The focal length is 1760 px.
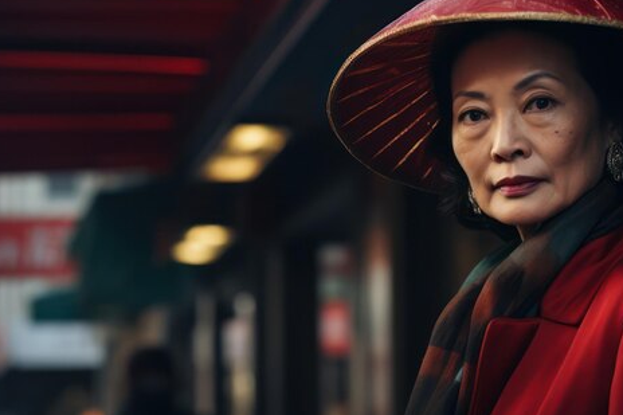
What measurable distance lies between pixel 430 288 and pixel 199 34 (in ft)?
6.47

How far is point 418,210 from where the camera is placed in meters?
6.58

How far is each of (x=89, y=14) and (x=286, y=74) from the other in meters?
1.88

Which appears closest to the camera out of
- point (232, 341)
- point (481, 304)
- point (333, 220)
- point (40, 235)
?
point (481, 304)

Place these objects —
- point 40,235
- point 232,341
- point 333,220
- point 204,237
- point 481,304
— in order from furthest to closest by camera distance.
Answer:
point 40,235, point 232,341, point 204,237, point 333,220, point 481,304

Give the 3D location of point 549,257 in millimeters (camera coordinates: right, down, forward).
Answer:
(349, 73, 2575)

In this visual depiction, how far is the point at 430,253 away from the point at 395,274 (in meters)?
0.19

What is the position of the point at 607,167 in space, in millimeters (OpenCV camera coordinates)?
(454, -62, 2693)

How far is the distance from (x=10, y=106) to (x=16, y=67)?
1.05 meters

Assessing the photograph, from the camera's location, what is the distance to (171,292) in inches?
545

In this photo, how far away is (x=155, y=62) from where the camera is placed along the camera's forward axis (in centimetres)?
848

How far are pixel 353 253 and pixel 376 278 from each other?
0.72 m

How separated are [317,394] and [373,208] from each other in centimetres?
302

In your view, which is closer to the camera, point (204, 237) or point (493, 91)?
point (493, 91)

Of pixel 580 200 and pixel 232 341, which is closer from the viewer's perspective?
pixel 580 200

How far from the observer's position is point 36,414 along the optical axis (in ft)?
44.6

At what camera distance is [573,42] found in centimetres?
266

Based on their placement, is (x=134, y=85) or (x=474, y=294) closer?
(x=474, y=294)

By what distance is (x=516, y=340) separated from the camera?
8.36 ft

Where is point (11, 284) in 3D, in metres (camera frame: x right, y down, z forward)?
(-7.28, 1.86, 42.73)

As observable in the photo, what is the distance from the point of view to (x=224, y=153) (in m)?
8.29

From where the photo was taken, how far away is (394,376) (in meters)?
6.67

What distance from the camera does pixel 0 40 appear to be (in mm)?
7690
